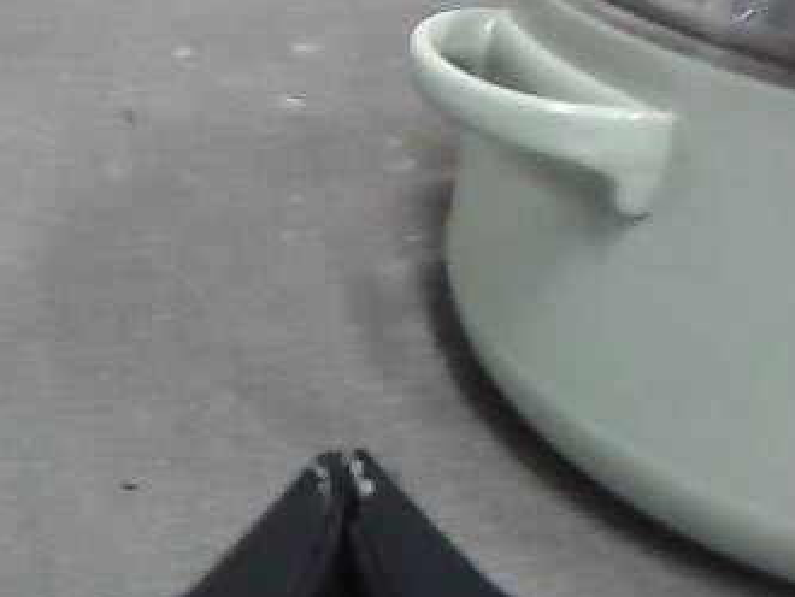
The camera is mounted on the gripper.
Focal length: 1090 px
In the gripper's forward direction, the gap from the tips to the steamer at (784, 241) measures 9.5 centimeters.
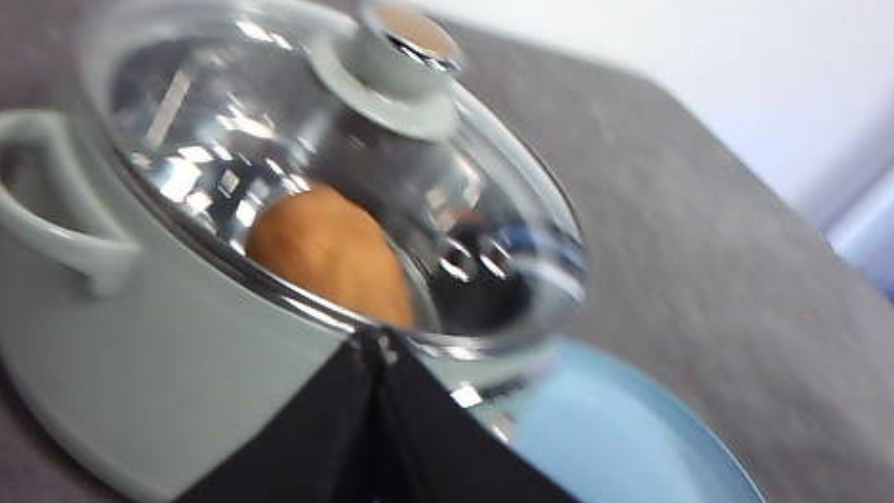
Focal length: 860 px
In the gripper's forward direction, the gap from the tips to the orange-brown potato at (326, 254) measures 22.0 centimeters.
